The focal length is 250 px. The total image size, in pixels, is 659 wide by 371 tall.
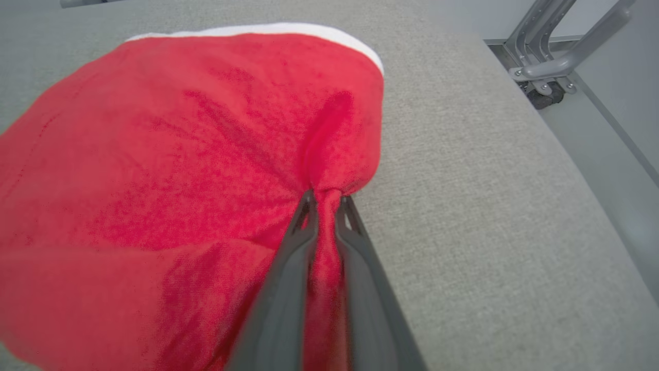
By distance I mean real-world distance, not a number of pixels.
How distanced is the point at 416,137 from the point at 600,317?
12.8 cm

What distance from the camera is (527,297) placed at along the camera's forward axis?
0.378ft

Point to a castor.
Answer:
(547, 98)

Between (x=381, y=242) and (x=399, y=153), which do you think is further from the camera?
(x=399, y=153)

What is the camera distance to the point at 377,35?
18.4cm

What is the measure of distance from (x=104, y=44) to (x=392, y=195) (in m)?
0.208

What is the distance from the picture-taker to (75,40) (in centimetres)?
16.0

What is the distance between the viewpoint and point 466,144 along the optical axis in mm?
147

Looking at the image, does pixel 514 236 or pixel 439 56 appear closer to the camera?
pixel 514 236

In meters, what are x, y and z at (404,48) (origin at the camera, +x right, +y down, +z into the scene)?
(0.055, -0.096, 0.180)

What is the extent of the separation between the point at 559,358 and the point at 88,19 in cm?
34.7

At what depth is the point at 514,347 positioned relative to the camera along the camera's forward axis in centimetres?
10.6

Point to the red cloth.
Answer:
(205, 155)

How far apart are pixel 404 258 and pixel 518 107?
135 millimetres

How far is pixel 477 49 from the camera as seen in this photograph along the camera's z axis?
0.624 feet

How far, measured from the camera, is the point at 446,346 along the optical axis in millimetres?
104

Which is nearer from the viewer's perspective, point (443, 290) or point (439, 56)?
point (443, 290)

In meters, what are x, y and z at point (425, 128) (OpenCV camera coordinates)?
(0.058, -0.032, 0.150)

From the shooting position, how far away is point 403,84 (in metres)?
0.164
